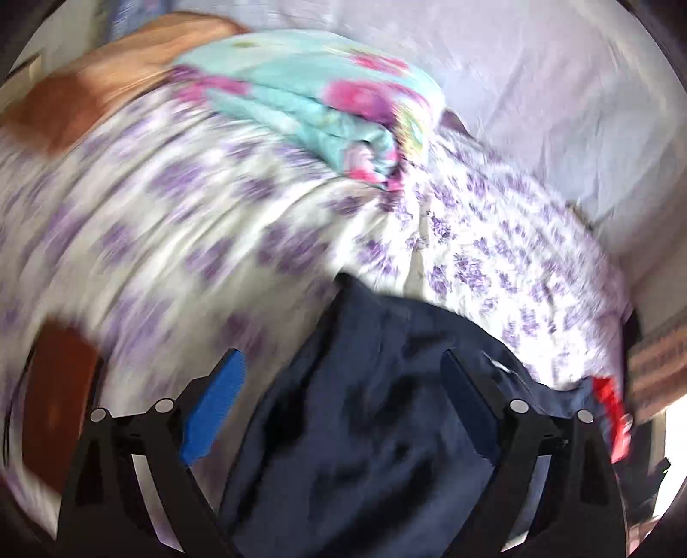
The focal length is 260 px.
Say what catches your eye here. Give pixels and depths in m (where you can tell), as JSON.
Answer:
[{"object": "folded turquoise floral quilt", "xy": [326, 112], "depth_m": 0.284}, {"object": "purple-flowered bedsheet", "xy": [193, 223], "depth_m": 0.217}, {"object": "navy pants", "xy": [369, 429]}]

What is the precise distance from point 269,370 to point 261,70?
36.0 centimetres

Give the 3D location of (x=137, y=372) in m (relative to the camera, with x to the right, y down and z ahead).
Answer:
(-0.153, 0.068, 0.146)

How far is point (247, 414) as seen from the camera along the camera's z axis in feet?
0.545

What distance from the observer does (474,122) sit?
53.6 cm

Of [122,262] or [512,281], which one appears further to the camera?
[512,281]

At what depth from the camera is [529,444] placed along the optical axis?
4.9cm

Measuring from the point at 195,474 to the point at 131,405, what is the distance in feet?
0.227

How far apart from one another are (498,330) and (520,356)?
0.059m

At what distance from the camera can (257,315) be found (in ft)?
0.670

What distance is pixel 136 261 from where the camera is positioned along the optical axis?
0.587 ft

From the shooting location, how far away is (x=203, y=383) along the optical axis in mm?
81

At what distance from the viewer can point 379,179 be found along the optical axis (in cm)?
32.0

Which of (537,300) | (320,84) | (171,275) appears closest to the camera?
(171,275)

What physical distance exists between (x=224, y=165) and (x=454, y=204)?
36.8cm

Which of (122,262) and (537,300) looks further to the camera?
(537,300)

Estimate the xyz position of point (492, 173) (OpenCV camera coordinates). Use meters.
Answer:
(0.361, -0.259, 0.517)

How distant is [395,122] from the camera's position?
0.267 m
